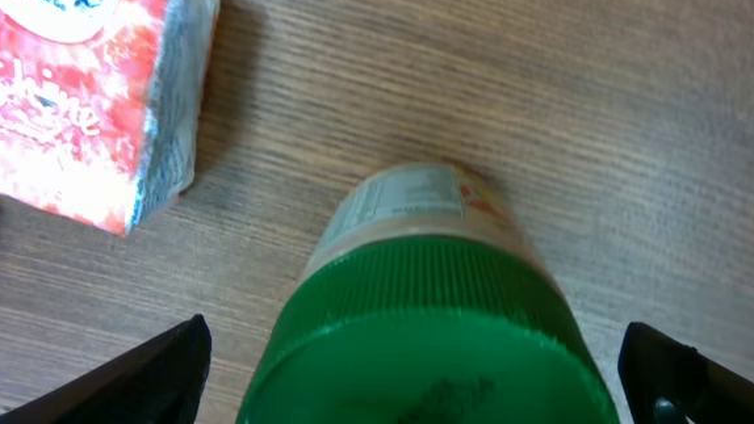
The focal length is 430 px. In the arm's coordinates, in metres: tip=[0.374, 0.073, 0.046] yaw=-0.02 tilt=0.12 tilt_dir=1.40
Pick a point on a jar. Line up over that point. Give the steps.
Jar: pixel (439, 306)
Going straight down, the gripper lands at: (412, 236)
Error right in the image ≈ 0.004 m
Error up in the image ≈ 0.024 m, ignoring height (the point only appears below the landing spot because of the viewpoint)
Image right, in the arm's axes = (cos(yaw), sin(yaw)) = (cos(-0.02), sin(-0.02)) = (1.000, -0.020)
Image up, in the arm's axes = (-sin(yaw), cos(yaw)) = (0.020, 1.000)
Move = error right × image right + error up × image up = 0.004 × (1.000, -0.020) + 0.024 × (0.020, 1.000) = (0.004, 0.024) m
Goal = tip + move = (0.374, 0.073) + (0.004, 0.024) = (0.378, 0.097) m
Length of the move = √(0.004² + 0.024²) = 0.024 m
Lined up before the move (within 0.02 m)? 0.024 ≥ 0.02, so no
